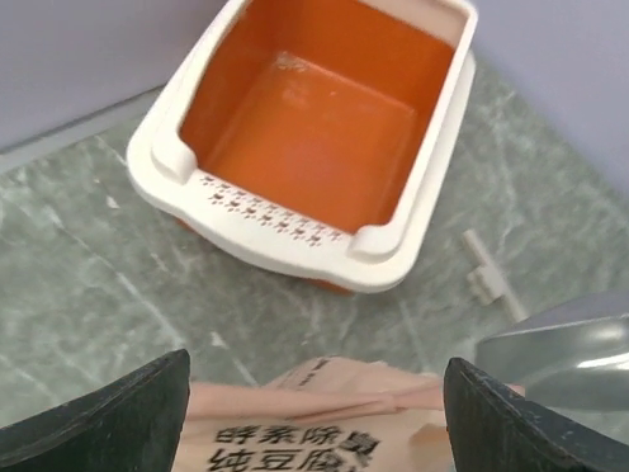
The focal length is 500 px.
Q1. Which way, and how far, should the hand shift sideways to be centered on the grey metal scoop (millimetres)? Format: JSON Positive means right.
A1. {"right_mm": 161}

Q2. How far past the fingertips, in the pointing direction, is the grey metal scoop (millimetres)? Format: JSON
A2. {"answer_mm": 80}

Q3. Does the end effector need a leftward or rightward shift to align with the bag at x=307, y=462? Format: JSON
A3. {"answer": "left"}

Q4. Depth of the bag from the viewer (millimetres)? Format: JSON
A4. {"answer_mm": 328}

